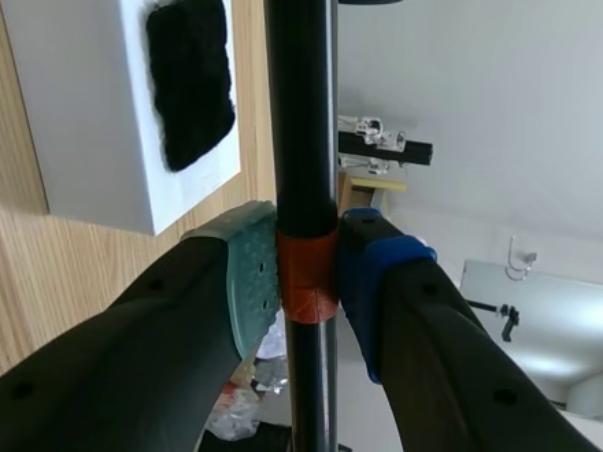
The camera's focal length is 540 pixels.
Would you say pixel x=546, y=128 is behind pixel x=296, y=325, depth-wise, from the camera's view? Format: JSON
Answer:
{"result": true}
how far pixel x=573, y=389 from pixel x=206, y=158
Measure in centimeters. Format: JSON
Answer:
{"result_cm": 265}
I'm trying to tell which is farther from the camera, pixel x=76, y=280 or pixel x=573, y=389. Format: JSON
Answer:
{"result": "pixel x=573, y=389"}
